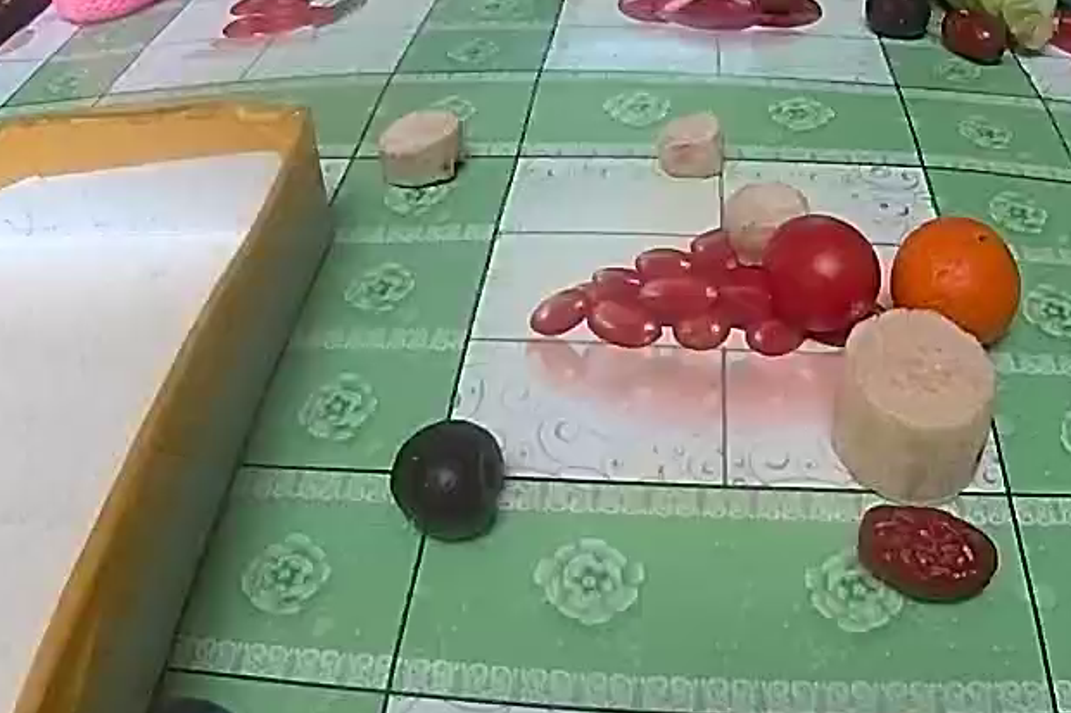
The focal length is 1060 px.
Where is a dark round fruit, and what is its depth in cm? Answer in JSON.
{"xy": [451, 466], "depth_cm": 22.2}
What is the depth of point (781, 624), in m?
0.217
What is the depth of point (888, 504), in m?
0.241
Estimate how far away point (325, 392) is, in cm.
26.2
